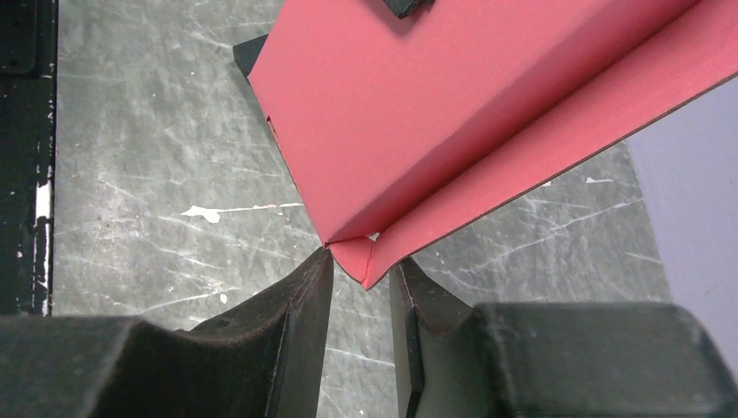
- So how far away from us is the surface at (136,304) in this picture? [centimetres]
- 33.2 cm
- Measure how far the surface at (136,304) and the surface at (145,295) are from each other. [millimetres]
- 10 mm
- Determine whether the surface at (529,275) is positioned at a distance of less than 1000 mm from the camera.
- yes
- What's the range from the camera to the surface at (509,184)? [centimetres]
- 10.7 cm
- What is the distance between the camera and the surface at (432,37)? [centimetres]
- 9.2 cm
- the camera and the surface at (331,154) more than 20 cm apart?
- no
